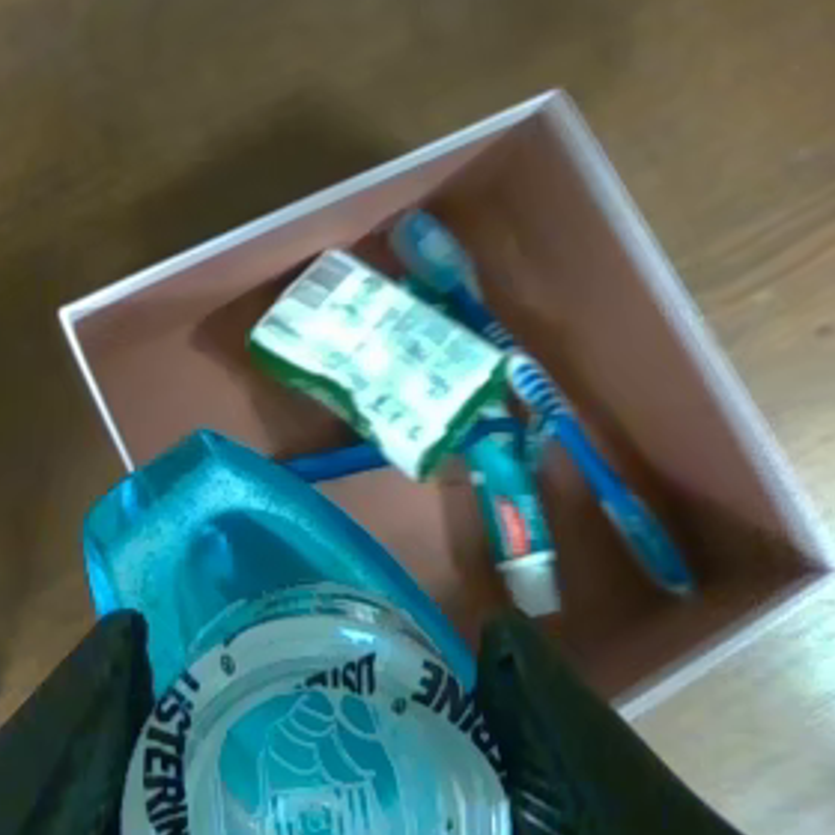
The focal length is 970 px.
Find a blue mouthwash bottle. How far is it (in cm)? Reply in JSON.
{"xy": [311, 747], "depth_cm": 7.9}
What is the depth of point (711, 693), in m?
0.392
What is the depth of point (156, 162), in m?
0.423
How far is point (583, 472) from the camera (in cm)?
38.6
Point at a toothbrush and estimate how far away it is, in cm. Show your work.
Pixel: (636, 526)
Opposite edges: (511, 355), (686, 593)
Apparent size = sqrt((686 - 511)**2 + (593 - 355)**2) = 295 px
True size ~ 11.4 cm
Distance = focal length * true size / apparent size = 970 * 11.4 / 295 = 37.5 cm
